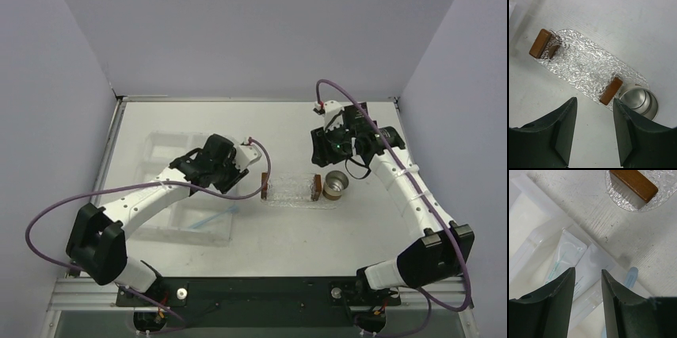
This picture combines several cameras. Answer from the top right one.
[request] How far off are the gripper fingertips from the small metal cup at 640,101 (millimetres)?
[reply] About 225 mm.
